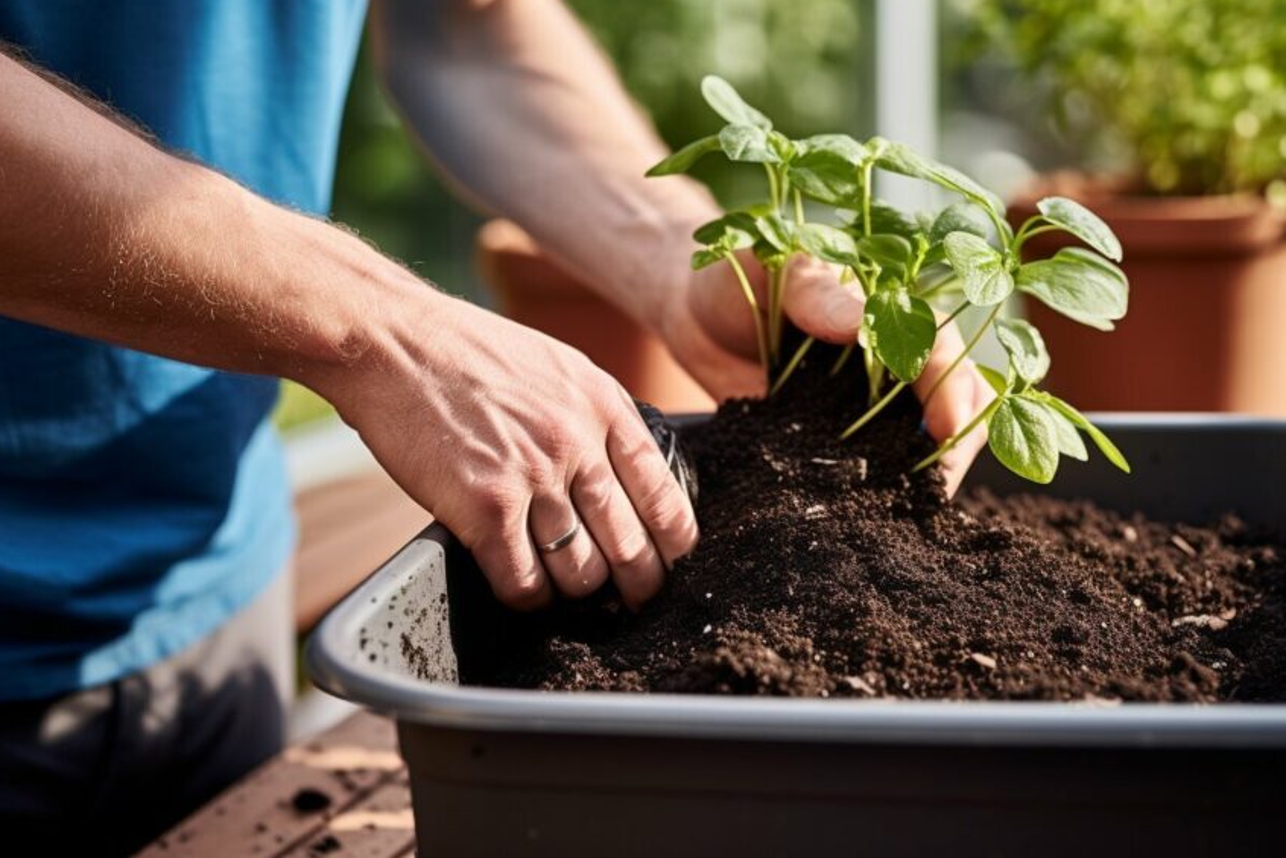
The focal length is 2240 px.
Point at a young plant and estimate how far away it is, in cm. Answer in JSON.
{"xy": [914, 273], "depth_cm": 97.2}
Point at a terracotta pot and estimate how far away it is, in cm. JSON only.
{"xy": [1204, 301], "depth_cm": 158.5}
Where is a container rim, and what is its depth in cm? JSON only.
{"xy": [978, 721], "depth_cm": 74.1}
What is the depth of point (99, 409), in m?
1.161
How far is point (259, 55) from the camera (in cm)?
119.6
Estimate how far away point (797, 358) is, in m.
1.080
